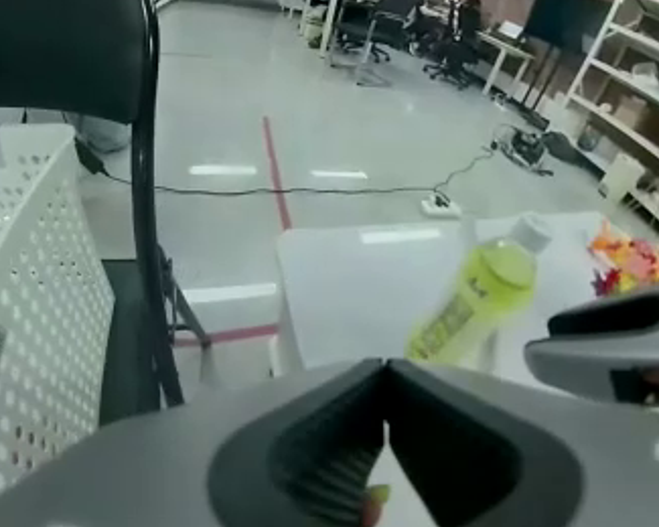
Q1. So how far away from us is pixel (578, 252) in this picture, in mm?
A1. 568 millimetres

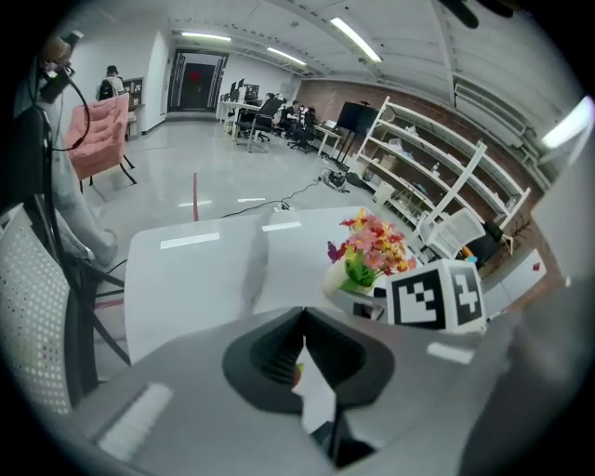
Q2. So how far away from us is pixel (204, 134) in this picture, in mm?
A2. 2203 millimetres

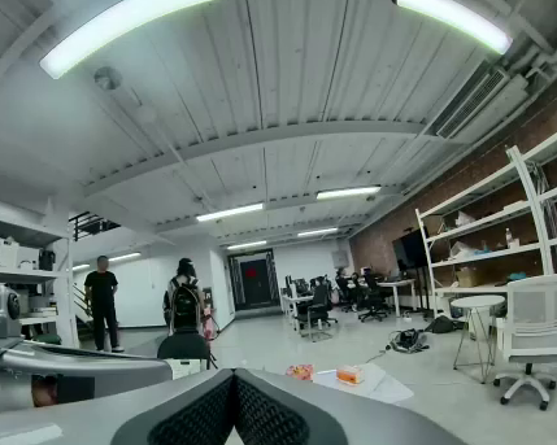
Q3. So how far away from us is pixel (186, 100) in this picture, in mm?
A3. 1750 millimetres

